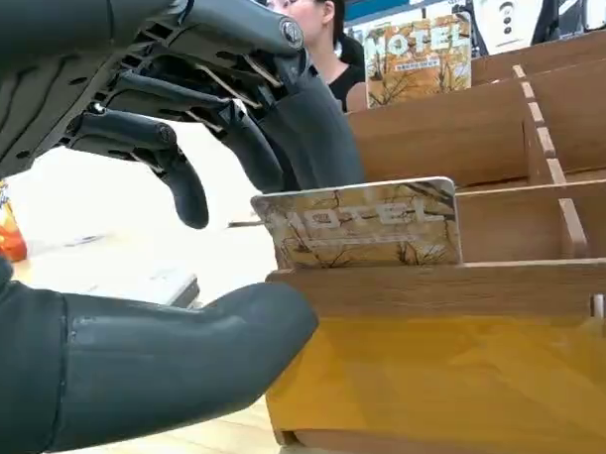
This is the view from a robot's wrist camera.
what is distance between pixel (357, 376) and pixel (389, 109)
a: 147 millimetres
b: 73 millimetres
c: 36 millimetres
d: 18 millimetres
a
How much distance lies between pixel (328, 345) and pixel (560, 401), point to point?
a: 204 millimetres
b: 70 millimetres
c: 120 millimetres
b
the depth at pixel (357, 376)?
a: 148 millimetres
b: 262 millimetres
a
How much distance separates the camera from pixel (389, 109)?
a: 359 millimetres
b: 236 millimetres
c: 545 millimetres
b
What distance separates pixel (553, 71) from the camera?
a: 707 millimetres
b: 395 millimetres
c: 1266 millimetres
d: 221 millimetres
d
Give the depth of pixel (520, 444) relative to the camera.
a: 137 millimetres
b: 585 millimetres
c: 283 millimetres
a
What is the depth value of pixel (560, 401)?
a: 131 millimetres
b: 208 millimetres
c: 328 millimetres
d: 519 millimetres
a
